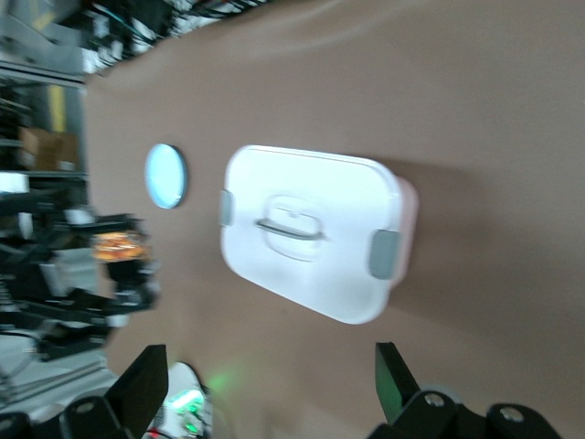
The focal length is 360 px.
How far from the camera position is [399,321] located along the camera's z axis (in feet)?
2.050

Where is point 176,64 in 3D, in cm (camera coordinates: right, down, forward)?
(-32.4, -43.1, 96.8)

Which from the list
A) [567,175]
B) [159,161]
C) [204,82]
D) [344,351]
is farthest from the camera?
[159,161]

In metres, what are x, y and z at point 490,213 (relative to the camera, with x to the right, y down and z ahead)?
(0.289, -0.011, 0.519)

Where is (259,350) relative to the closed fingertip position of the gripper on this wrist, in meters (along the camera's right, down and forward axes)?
(-0.076, 0.258, 0.701)

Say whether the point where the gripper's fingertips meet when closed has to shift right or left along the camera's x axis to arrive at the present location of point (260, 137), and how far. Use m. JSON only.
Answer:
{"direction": "left", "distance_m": 0.065}

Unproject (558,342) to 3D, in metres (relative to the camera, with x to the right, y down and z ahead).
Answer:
(0.362, 0.167, 0.480)

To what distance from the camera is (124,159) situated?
47.46 inches

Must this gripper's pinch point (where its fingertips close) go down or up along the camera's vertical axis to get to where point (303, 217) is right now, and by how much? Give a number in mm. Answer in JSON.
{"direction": "up", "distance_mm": 66}

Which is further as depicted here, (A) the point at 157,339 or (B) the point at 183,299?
(A) the point at 157,339

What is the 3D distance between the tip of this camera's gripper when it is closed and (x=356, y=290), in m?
0.349

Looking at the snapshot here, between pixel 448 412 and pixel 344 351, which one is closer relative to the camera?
pixel 448 412

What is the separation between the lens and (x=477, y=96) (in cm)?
51.5

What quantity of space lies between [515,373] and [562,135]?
342 mm

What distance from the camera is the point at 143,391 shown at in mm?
125

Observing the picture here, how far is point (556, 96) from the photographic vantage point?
457 mm

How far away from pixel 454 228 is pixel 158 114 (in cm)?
88.5

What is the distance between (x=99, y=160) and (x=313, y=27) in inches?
40.59

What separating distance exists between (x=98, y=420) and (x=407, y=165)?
1.866 feet

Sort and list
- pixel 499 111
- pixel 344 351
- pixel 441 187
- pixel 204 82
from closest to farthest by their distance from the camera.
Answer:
pixel 499 111 → pixel 441 187 → pixel 344 351 → pixel 204 82

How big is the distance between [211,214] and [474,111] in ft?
2.145

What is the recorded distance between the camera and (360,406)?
2.277 feet

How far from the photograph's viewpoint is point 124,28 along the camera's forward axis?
3.521 ft

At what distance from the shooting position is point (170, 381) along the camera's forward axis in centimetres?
113.5

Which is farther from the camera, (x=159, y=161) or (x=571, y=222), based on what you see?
(x=159, y=161)

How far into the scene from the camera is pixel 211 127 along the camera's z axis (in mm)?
899

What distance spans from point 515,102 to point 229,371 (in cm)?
87.7
